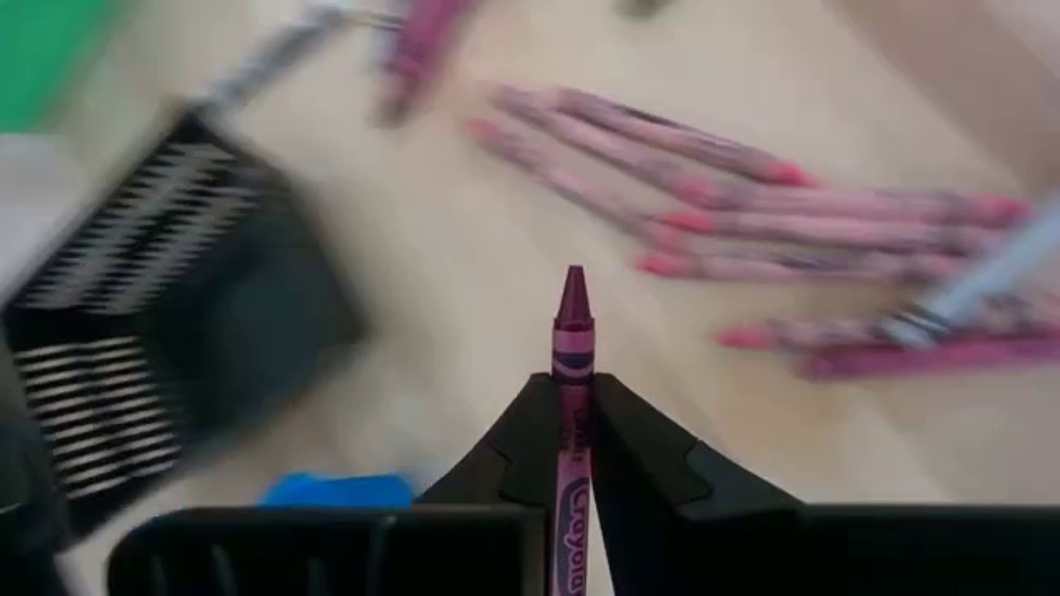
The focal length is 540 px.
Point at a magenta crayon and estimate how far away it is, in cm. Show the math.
Pixel: (650, 129)
Endpoints: (558, 99), (816, 184)
Size in the image = √((816 - 558)² + (184 - 99)²) = 272 px
Real size ≈ 9.2 cm
Distance from the camera = focal length × real size / size in the image = 540 × 9.2 / 272 = 18.3 cm
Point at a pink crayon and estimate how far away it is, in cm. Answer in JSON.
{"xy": [891, 237], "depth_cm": 15.5}
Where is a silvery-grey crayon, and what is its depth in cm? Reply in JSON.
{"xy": [944, 308], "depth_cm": 14.6}
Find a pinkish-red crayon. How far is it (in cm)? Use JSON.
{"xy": [870, 265], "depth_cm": 15.8}
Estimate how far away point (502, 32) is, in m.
0.208
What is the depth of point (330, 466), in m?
0.233
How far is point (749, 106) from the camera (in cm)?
17.6
